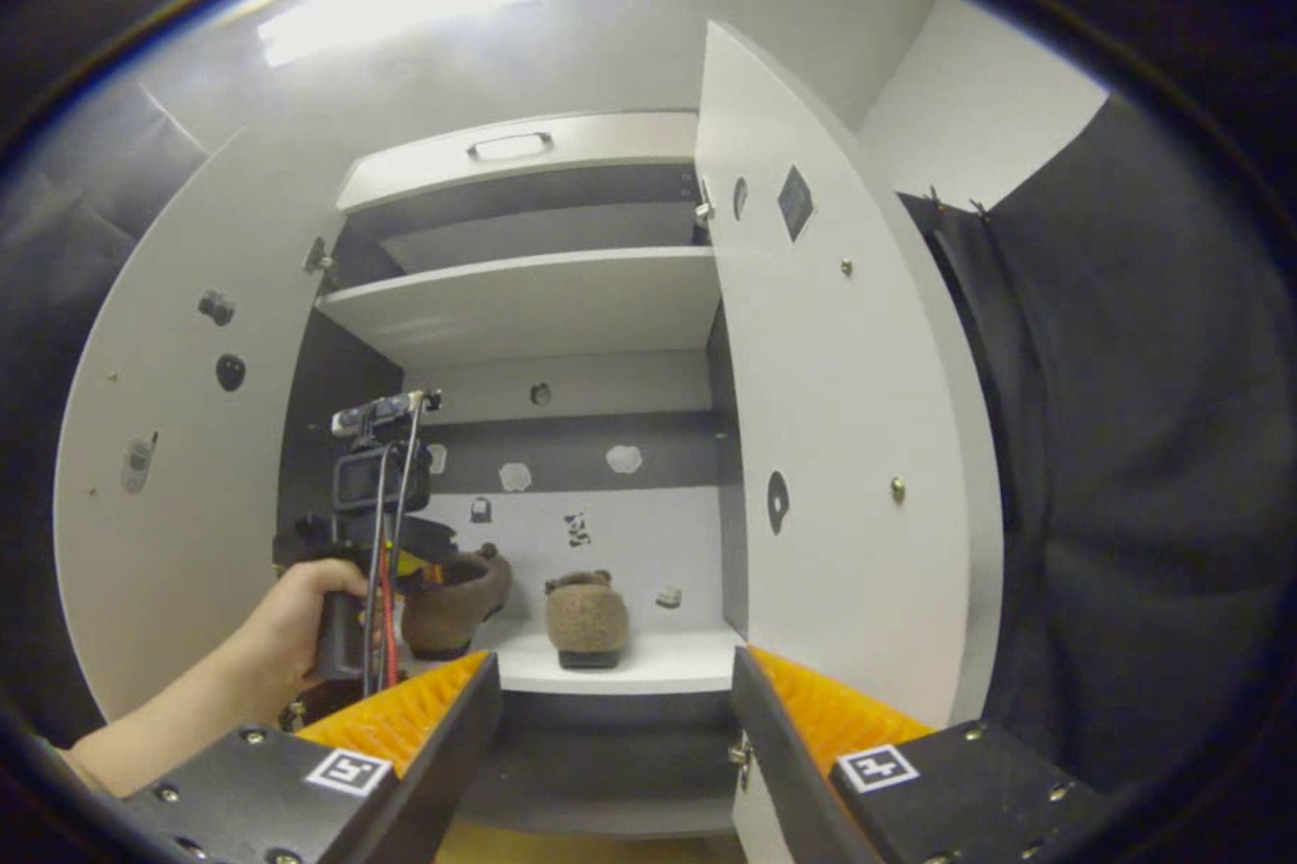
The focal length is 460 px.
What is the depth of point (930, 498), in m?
0.116
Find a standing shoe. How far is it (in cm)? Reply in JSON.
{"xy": [585, 618], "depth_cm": 38.3}
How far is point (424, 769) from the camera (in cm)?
7.3
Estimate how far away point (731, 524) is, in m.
0.534
